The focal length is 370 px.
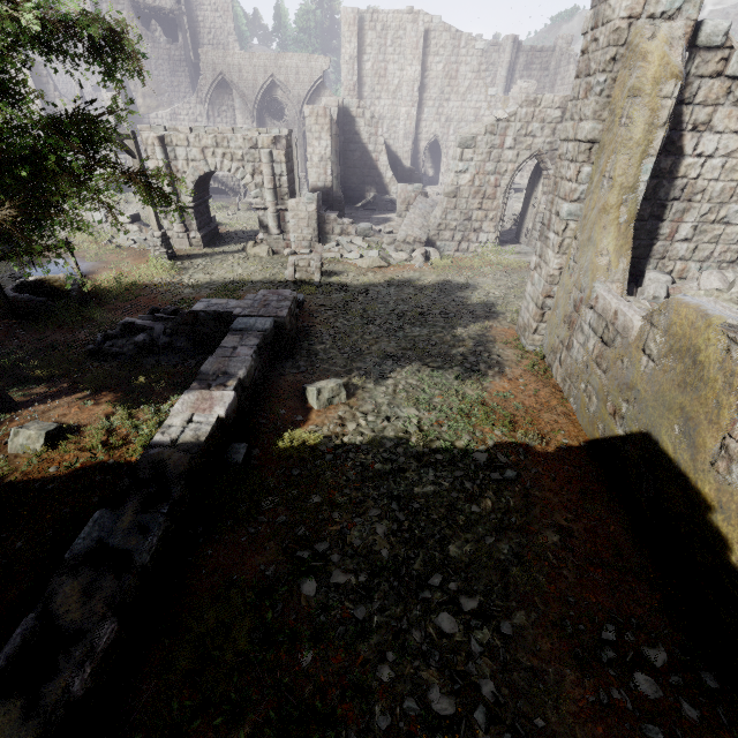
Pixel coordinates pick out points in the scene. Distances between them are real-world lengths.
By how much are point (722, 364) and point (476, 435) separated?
361cm

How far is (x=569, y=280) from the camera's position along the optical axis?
8.23 metres

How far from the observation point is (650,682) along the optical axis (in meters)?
3.75

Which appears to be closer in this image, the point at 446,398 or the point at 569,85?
the point at 446,398

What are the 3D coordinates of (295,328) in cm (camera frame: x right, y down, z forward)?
(-197, -110, 992)

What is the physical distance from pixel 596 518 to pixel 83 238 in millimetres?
22430

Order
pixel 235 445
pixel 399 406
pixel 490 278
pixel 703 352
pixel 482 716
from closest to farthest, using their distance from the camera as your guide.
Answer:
pixel 482 716 → pixel 703 352 → pixel 235 445 → pixel 399 406 → pixel 490 278

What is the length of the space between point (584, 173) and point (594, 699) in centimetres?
852

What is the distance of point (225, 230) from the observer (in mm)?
21359

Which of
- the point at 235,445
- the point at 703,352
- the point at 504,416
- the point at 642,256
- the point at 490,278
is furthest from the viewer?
the point at 490,278

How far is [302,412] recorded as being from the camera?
295 inches

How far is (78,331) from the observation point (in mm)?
10484

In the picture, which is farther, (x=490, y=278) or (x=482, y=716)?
(x=490, y=278)

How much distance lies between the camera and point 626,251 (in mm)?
6973

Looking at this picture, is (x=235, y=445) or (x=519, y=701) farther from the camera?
(x=235, y=445)

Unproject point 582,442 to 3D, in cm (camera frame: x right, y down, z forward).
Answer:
(391, 134, 675)

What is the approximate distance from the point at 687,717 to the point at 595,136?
8.77m

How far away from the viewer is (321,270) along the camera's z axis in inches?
567

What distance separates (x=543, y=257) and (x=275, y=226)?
12.8 m

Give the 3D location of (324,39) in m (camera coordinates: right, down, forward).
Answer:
(-6.92, -51.33, 57.53)

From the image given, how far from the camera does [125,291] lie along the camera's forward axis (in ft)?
42.2

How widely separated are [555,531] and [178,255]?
58.9 ft

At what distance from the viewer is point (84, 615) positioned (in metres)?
3.45
